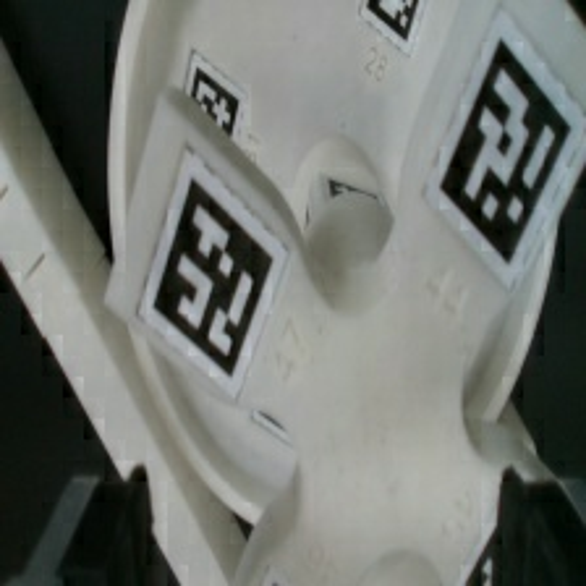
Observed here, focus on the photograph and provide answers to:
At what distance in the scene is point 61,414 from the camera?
8.75 inches

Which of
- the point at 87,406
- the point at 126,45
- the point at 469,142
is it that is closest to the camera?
the point at 469,142

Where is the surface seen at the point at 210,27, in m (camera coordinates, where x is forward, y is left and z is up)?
(0.181, 0.038, 0.064)

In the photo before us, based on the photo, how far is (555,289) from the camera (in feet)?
0.699

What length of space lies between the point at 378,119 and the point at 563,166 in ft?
0.355

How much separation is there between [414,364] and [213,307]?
0.047 meters

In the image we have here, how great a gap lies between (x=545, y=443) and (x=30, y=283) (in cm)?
26.7

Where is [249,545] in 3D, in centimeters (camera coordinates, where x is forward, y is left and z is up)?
(11.8, 1.4, -4.1)

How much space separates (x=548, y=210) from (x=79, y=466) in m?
0.232

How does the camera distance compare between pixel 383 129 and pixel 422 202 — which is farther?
pixel 383 129

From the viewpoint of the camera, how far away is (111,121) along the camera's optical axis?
0.182m

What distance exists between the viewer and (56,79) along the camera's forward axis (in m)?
0.186

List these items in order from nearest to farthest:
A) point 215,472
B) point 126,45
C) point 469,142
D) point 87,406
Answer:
point 469,142 → point 126,45 → point 87,406 → point 215,472

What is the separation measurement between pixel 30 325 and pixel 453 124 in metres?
0.213

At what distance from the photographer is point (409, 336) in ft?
0.312

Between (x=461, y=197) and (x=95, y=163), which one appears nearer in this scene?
(x=461, y=197)

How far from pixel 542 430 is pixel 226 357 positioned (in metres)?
0.208

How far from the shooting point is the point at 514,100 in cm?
8.5

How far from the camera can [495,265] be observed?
92 mm

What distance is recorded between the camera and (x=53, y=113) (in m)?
0.189

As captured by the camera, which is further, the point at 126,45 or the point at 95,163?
the point at 95,163

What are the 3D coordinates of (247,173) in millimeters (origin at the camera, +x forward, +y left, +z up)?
(89, 11, 14)

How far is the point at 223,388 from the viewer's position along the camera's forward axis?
0.320 feet
